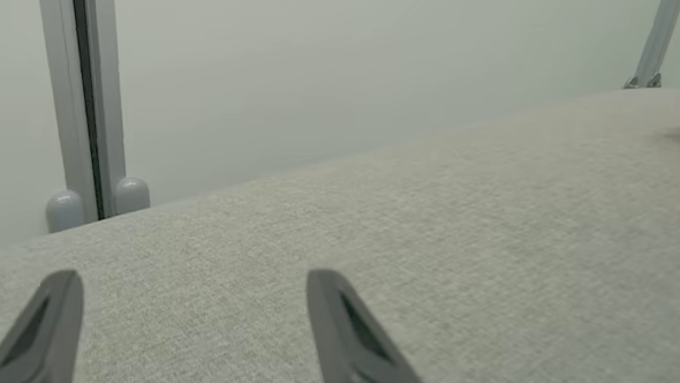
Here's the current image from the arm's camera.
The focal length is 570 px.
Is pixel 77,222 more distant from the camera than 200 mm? yes
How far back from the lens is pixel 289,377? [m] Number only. 0.159
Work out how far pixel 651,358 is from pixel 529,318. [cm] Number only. 3.4
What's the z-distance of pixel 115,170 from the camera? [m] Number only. 0.571
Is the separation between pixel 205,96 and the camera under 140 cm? yes
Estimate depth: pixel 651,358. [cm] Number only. 18.7
